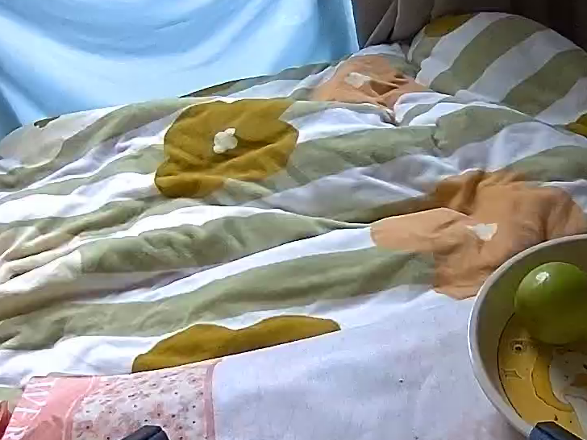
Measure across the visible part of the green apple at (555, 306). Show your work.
Real size ≈ 5.2 cm
Opposite edges: (555, 262), (555, 343)
Size in the image = 343 − 262 = 81 px
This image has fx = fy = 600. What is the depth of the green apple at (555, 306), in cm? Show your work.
Depth = focal length × real size / size in the image = 600 × 5.2 / 81 = 38.5 cm
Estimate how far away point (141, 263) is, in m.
0.83
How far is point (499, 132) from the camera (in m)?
0.89
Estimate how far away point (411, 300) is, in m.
0.70
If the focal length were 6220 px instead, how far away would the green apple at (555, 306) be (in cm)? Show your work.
Depth = focal length × real size / size in the image = 6220 × 5.2 / 81 = 399.3 cm
